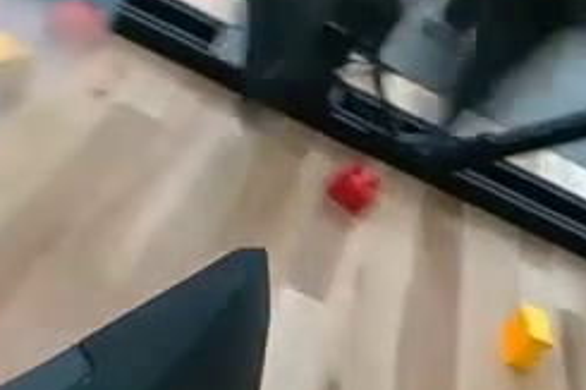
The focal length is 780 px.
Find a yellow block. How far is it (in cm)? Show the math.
Position in the image: (529, 326)
Edge pixels: (504, 361), (547, 313)
Apparent size = √((547 - 504)² + (361 - 313)²) = 64 px
Real size ≈ 4.6 cm
Distance from the camera = focal length × real size / apparent size = 780 × 4.6 / 64 = 56.1 cm
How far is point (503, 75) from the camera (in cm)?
25.8
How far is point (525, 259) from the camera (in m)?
0.673
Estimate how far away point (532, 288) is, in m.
0.643
